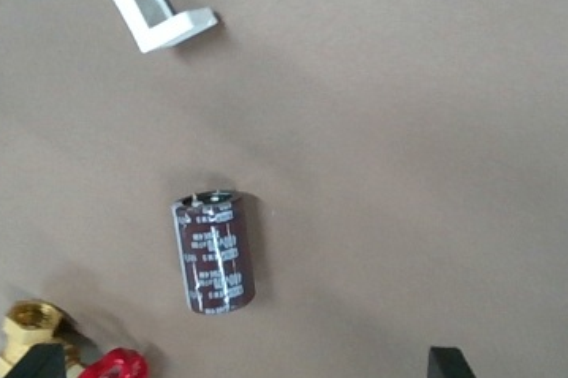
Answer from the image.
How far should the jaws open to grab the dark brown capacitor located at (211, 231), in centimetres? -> 2.9 cm
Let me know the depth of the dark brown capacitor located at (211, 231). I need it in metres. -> 0.251 m
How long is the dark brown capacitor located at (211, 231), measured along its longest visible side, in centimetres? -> 5.0 cm
